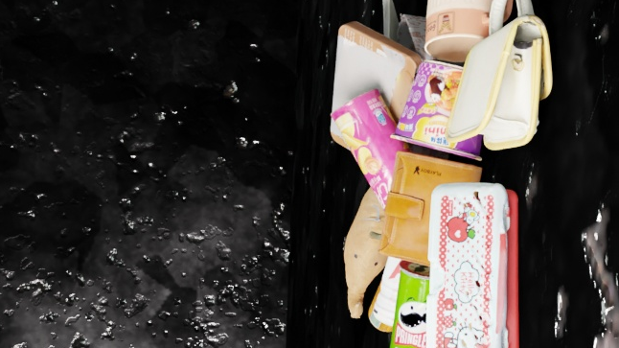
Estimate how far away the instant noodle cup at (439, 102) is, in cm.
103.3
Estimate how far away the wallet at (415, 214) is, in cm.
106.2
